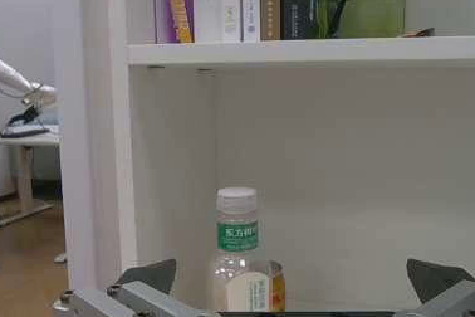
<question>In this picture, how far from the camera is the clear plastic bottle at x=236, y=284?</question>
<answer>18.7 inches.</answer>
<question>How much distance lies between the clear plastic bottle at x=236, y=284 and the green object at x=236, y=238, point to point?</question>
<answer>1.7 inches.</answer>
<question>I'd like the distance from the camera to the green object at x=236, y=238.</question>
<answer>19.0 inches.</answer>
